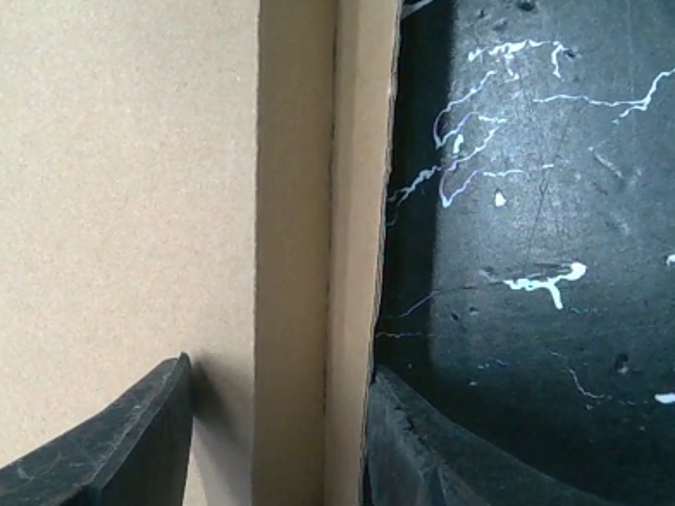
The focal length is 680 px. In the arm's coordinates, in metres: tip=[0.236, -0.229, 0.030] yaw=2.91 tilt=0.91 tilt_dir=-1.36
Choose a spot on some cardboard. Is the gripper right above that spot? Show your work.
Cardboard: pixel (143, 85)
Where the gripper would land: (277, 382)
Offset right in the image ≈ -0.027 m
Offset up in the image ≈ 0.066 m
Image right, in the arm's axes = (cos(yaw), sin(yaw)) = (cos(2.91), sin(2.91)) = (-0.973, 0.230)
Image up, in the arm's axes = (-sin(yaw), cos(yaw)) = (-0.230, -0.973)
Move = offset right × image right + offset up × image up = -0.027 × (-0.973, 0.230) + 0.066 × (-0.230, -0.973) = (0.011, -0.070) m
New position = tip + move = (0.236, -0.229) + (0.011, -0.070) = (0.247, -0.299) m
Length of the move = √(0.011² + (-0.070)²) = 0.071 m
Lined up (within 0.02 m)? 0.071 ≥ 0.02, so no
